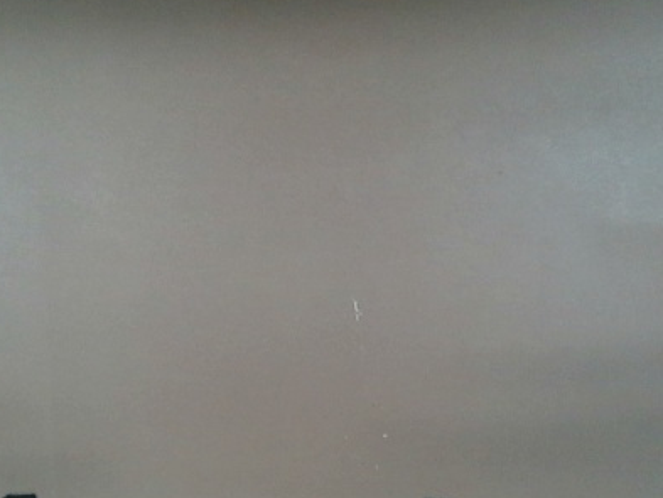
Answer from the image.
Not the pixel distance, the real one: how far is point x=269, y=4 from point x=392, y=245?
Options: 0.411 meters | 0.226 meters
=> 0.226 meters
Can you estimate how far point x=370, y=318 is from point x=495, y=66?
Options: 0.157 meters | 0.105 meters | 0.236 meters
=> 0.236 meters
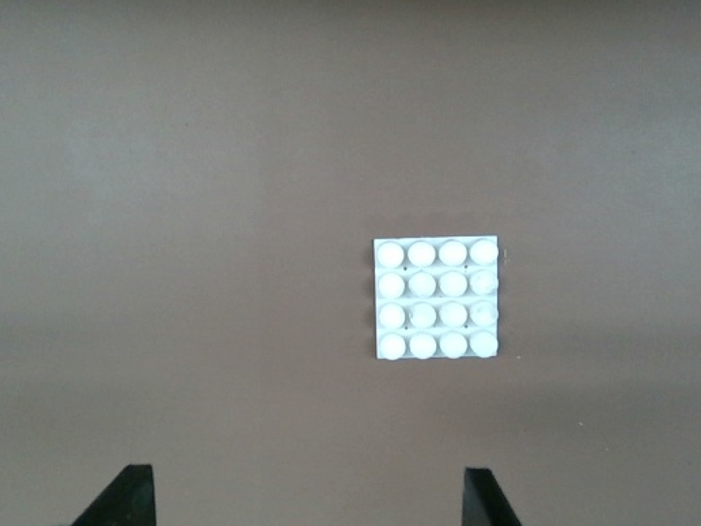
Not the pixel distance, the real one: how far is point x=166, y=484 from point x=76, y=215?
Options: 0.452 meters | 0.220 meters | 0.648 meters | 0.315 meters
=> 0.315 meters
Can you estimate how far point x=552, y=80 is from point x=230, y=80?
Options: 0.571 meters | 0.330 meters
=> 0.330 meters
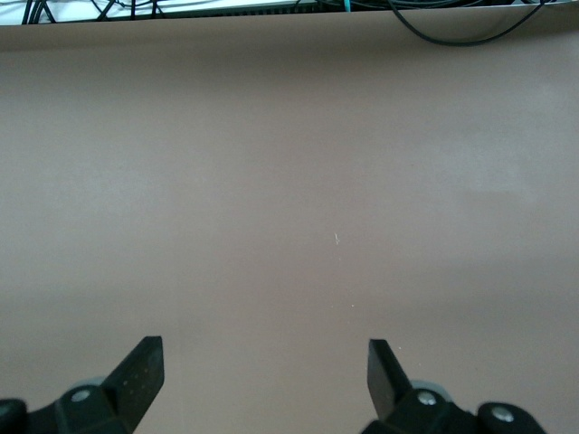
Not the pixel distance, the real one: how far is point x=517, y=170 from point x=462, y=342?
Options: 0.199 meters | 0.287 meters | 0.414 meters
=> 0.287 meters
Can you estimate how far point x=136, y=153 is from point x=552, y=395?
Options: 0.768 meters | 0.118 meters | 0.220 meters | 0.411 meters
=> 0.768 meters
